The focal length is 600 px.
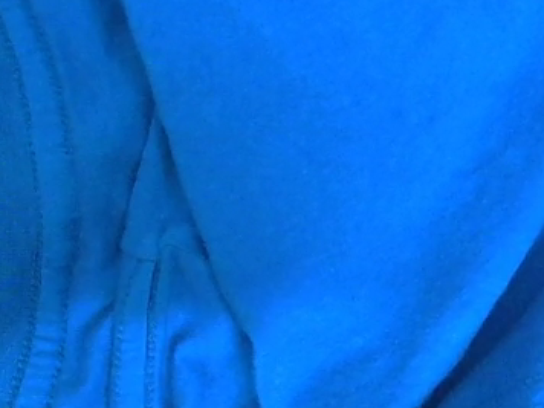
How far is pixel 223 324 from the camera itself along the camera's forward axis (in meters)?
0.153

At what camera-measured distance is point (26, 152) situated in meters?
0.147

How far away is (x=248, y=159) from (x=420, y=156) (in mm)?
43

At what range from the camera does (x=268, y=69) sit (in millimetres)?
145

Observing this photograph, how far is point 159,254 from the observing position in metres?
0.151

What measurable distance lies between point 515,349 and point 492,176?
4.5 cm

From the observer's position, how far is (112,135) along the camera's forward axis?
14.9 centimetres

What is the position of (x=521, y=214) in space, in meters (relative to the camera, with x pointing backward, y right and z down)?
(-0.153, 0.065, 0.003)

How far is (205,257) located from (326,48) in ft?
0.196

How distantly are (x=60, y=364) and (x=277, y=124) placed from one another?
81 mm

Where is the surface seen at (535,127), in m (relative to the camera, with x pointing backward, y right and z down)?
(-0.155, 0.069, -0.020)

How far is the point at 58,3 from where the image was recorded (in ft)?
0.483

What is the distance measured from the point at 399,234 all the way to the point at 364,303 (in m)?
0.019

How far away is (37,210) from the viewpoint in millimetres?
148

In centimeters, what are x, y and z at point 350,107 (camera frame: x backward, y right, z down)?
(-14.8, 1.9, -2.3)

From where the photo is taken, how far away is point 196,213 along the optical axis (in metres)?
0.146

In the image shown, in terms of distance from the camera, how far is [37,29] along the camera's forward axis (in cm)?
14.7

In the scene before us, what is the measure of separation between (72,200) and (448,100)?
3.81 inches
